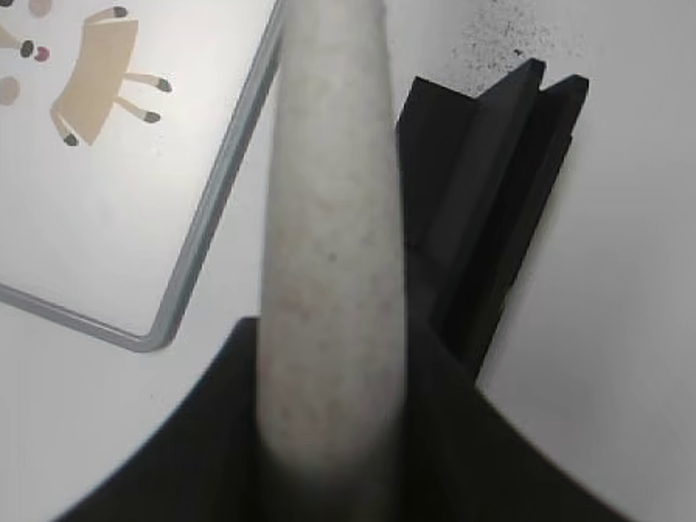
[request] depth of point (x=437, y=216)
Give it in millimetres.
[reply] Roughly 328 millimeters.
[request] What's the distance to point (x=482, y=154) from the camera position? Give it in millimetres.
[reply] Roughly 266 millimeters from the viewpoint.
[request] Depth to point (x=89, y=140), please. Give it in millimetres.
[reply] Looks like 350 millimeters.
